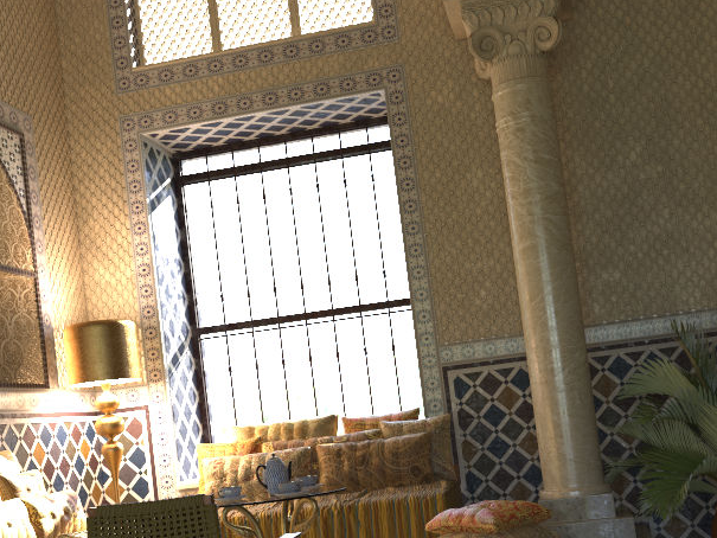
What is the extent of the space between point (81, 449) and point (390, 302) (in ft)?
12.5

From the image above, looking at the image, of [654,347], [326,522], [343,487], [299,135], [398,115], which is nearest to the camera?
[343,487]

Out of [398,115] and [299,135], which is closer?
[398,115]

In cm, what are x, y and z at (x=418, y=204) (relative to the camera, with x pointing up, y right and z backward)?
(68, 64, -1120)

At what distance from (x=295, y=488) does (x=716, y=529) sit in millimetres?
3873

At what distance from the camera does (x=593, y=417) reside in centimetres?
983

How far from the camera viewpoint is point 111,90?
12.1 metres

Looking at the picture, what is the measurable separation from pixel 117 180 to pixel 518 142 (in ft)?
15.1

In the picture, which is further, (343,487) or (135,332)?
(135,332)

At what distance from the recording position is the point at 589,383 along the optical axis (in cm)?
990

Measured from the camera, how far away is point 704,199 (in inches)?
417

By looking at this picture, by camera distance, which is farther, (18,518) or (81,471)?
(81,471)

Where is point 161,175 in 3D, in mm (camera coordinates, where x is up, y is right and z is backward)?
(1077, -2298, -12423)

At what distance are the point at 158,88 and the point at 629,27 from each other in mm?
5142

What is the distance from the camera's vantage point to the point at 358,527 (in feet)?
31.4

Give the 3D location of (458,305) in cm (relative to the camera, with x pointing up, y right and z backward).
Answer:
(-38, 104, -1098)

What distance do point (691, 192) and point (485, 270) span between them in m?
2.20

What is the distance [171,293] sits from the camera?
12119 mm

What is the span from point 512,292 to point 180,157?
14.8 ft

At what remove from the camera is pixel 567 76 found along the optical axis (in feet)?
36.3

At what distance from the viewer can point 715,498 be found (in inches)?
403

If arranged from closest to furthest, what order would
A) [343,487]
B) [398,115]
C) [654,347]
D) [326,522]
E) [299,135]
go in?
[343,487] → [326,522] → [654,347] → [398,115] → [299,135]

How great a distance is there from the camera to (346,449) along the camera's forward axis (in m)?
10.3
